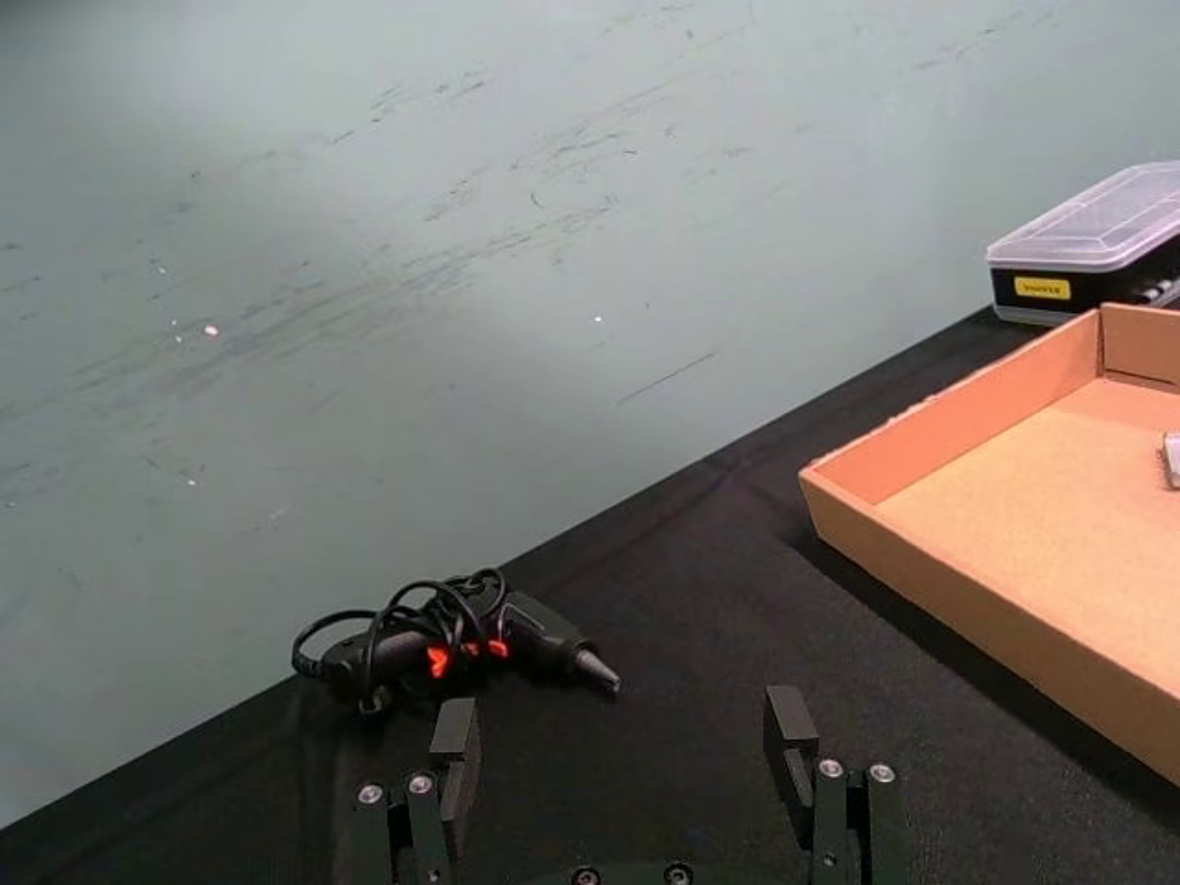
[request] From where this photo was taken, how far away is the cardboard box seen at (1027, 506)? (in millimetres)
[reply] 329 millimetres
